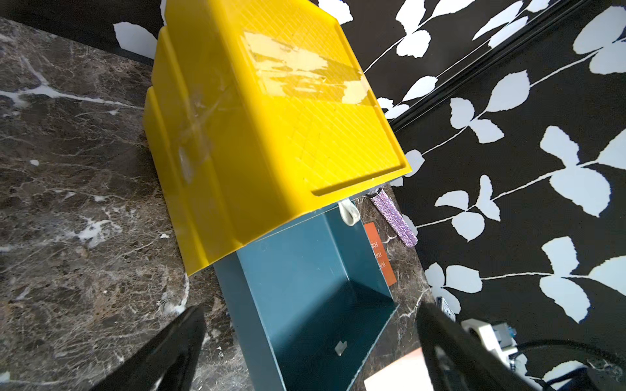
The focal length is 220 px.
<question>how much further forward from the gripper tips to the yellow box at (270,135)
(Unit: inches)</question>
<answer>That'd be 2.5 in.</answer>
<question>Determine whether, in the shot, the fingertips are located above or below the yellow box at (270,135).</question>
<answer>The fingertips appear below the yellow box at (270,135) in the shot.</answer>
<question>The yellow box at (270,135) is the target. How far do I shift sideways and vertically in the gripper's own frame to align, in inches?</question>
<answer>Shift 0.8 in to the left and 2.3 in up.</answer>
